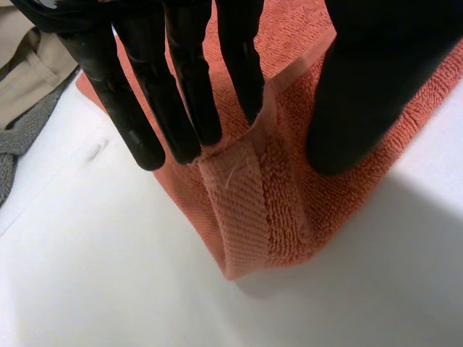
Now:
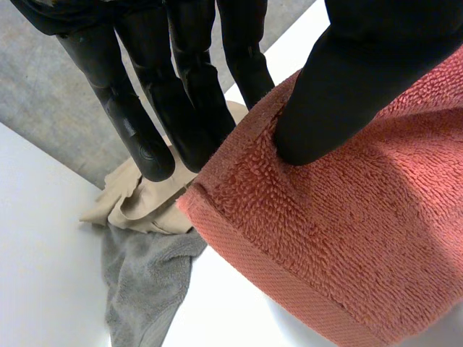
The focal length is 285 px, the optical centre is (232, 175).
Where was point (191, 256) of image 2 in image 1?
[14, 155]
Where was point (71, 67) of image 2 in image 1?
out of view
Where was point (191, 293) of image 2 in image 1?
[14, 191]
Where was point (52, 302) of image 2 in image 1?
out of view
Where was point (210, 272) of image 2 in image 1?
[34, 166]
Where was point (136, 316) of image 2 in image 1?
out of view
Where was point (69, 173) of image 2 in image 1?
out of view
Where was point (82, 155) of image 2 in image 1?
out of view
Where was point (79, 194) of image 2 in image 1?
out of view
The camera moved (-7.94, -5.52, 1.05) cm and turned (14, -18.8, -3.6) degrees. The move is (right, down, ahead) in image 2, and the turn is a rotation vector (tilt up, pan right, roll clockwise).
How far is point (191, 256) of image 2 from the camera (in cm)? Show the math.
In image 1: (14, 155)
Lens distortion: small
Without the rotation = (14, 155) rotated by (-14, 18.8, 3.6) degrees = (135, 214)
Disparity in x = 135 − 191 = -56 px
Pixels from centre = 135 − 232 = -97 px
Depth = (focal length × move right − pixels from centre × move ahead) / disparity = (285 × (-7.94) − (-97) × 1.05) / (-56) = (-2262.9 − (-101.85)) / (-56) = -2161.05 / (-56) = 38.6 cm
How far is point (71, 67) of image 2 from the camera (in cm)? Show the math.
In image 1: out of view, so can't triangulate
Depth by eye ≈ 63.9 cm
